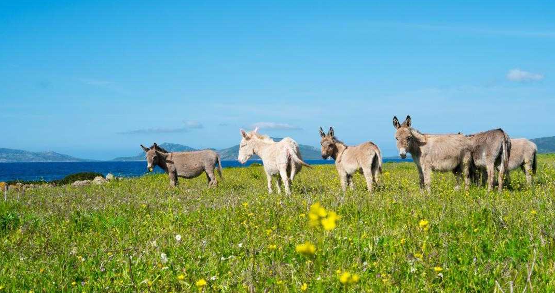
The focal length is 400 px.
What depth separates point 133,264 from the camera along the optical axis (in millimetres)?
5163

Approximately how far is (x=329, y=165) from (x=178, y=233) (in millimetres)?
31204

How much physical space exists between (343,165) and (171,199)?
6395 millimetres

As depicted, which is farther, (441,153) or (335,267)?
(441,153)

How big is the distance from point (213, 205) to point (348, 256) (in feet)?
15.4

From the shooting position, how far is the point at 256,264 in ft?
16.4

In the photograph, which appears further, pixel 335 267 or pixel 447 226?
pixel 447 226

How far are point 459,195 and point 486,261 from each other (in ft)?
20.1

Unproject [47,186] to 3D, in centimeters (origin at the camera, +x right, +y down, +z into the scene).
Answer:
(-1174, 206, 2062)

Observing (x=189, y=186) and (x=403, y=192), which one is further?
(x=189, y=186)

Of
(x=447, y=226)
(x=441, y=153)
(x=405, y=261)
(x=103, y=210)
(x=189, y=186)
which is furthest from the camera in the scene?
(x=189, y=186)

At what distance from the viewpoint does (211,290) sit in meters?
3.93

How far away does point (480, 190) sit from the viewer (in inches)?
453

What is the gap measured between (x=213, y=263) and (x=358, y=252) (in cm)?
189

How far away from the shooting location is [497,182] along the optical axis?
13810mm

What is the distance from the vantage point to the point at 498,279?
4145mm

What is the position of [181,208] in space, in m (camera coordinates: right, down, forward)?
(-2.22, 1.44, 9.29)

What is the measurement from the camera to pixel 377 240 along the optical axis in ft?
18.7

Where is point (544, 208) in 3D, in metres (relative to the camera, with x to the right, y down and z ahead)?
(5.07, 1.19, 7.60)

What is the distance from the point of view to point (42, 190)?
637 inches

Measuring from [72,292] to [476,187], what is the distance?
39.0 feet

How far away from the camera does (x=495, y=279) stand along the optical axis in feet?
13.8

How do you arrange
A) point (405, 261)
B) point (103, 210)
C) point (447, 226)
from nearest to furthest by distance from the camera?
point (405, 261), point (447, 226), point (103, 210)
